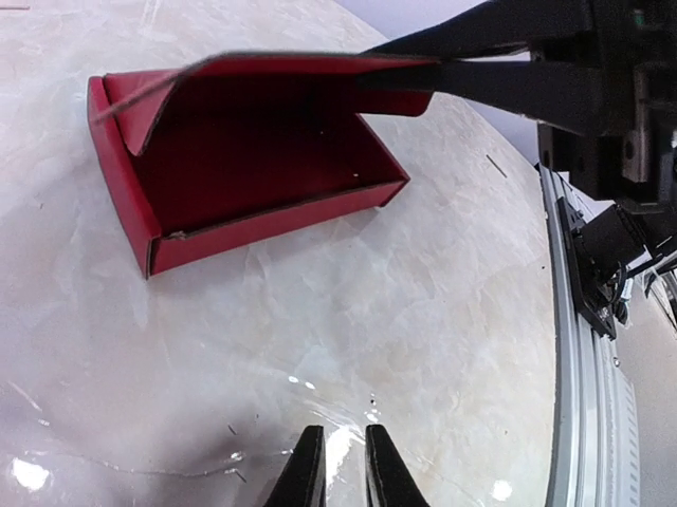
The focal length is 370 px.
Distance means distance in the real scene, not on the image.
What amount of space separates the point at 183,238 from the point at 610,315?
14.49 inches

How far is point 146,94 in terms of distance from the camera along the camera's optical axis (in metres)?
0.085

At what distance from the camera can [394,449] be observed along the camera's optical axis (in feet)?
0.256

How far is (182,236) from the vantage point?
0.340 feet

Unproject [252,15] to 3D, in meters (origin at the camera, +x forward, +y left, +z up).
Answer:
(0.262, 0.073, 0.199)

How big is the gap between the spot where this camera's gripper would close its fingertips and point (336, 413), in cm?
2.8

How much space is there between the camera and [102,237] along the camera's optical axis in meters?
0.109

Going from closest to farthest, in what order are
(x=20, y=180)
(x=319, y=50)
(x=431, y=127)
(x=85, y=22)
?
(x=20, y=180) → (x=85, y=22) → (x=319, y=50) → (x=431, y=127)

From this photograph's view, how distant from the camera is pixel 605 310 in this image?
0.925 ft

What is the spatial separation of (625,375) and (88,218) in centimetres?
41.6

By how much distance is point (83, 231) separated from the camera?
106 millimetres

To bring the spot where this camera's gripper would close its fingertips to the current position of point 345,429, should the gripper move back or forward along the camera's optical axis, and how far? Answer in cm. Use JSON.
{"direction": "forward", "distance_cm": 2.5}

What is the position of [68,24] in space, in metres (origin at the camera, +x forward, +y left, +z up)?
(0.148, 0.159, 0.134)

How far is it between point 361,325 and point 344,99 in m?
0.117

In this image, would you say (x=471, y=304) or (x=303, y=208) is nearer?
(x=303, y=208)

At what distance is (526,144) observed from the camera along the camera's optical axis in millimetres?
498

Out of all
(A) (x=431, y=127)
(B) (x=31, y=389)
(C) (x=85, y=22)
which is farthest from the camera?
(A) (x=431, y=127)

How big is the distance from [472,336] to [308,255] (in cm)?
9.6

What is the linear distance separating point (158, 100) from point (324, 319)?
96 millimetres

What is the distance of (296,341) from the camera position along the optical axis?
0.424 ft

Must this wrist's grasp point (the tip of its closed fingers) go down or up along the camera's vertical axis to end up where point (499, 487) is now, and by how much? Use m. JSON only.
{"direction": "down", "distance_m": 0.056}

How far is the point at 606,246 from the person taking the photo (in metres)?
0.306

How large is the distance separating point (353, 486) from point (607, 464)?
21.4 cm

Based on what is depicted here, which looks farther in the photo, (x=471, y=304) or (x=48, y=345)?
(x=471, y=304)

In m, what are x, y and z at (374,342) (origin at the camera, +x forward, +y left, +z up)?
(0.147, -0.014, -0.036)

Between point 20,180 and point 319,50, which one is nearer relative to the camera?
point 20,180

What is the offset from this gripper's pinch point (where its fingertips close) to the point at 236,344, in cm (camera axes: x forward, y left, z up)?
(2.2, 3.5, 2.1)
